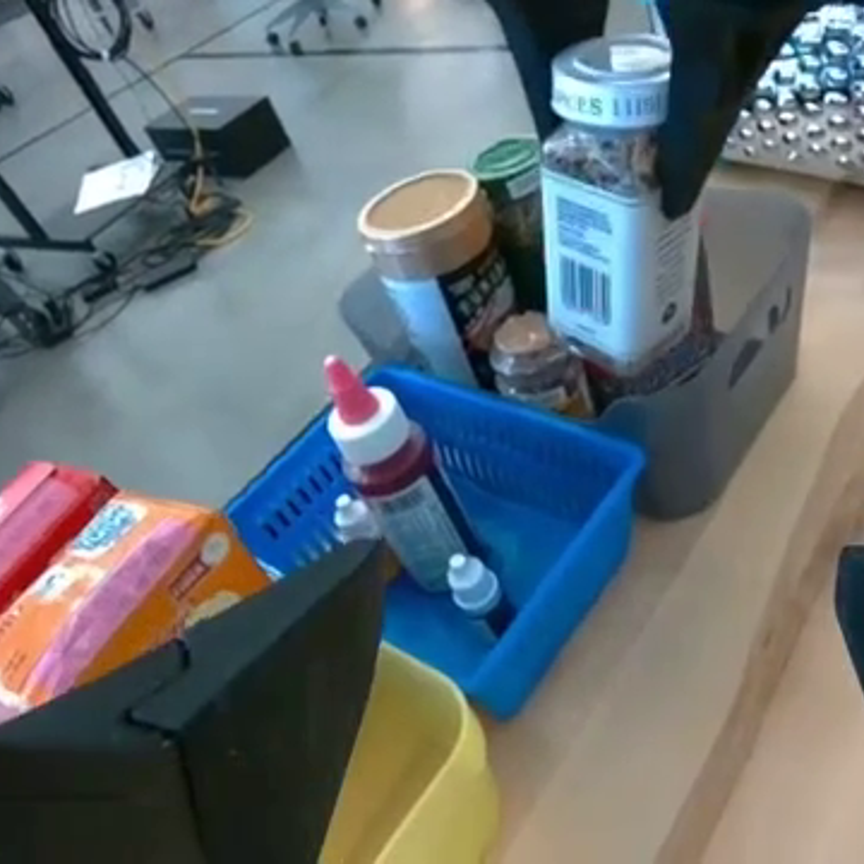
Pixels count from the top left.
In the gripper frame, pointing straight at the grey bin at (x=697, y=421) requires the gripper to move down.
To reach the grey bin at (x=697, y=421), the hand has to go right.
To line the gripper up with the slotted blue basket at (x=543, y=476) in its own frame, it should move 0.4 inches to the left and 2.9 inches down.
